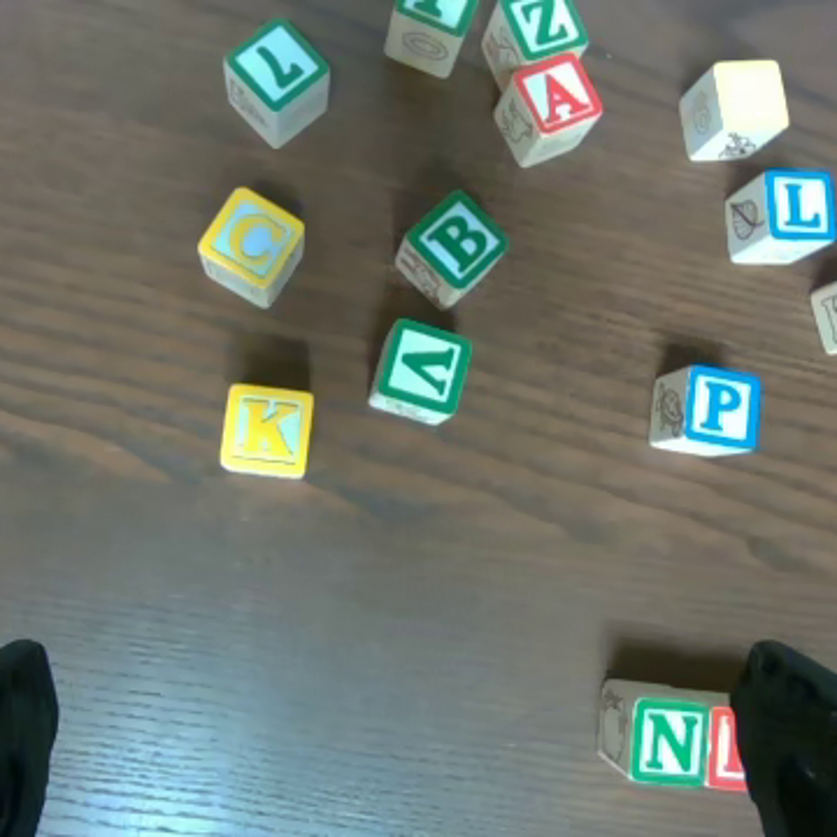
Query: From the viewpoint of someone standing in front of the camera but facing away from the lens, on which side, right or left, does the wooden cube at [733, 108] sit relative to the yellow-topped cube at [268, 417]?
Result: right
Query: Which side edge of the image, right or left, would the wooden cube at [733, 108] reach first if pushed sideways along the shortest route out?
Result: right
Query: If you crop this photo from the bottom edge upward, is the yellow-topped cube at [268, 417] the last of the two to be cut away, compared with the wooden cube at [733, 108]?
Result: no
